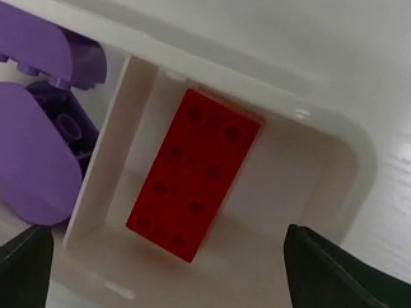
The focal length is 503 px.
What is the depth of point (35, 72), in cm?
19.8
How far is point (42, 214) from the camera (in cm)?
20.3
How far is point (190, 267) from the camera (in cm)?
22.1
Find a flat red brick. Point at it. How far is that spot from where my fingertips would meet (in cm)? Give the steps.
Where the fingertips would meet: at (167, 236), depth: about 14.9 cm
Flat red brick: at (194, 170), depth: about 19.4 cm
Forward = object depth - fingertip depth = 19.4 - 14.9 = 4.5 cm
Right of the fingertips: about 0.9 cm
Down from the fingertips: about -1.9 cm
Distance = sqrt(forward^2 + right^2 + down^2) = sqrt(4.5^2 + 0.9^2 + (-1.9)^2) = 5.0 cm
